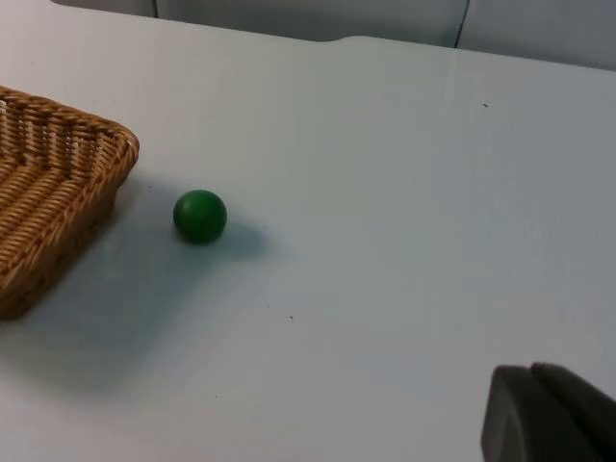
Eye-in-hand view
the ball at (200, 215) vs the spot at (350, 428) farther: The ball at (200, 215)
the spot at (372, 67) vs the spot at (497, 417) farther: The spot at (372, 67)
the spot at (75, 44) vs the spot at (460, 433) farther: The spot at (75, 44)
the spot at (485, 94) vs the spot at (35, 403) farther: The spot at (485, 94)
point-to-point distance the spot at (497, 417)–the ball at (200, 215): 391 millimeters
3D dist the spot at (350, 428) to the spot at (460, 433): 76 millimeters
